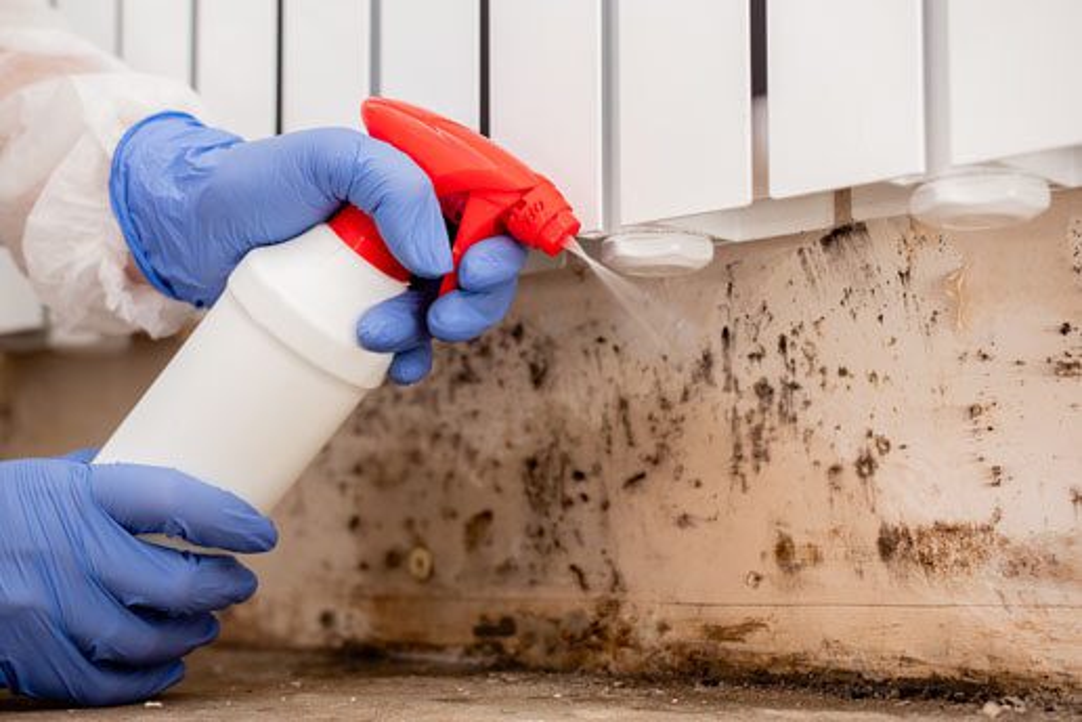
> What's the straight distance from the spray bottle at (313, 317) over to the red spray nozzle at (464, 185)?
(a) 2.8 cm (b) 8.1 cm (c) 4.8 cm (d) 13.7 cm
b
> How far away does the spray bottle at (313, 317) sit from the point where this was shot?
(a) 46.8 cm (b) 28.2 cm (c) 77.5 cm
c
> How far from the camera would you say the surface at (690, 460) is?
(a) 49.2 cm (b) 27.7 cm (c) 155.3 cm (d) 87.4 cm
d
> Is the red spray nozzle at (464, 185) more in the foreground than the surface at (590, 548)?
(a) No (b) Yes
b
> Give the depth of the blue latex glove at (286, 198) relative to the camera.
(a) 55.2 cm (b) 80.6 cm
b
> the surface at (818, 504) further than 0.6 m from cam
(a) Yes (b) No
a
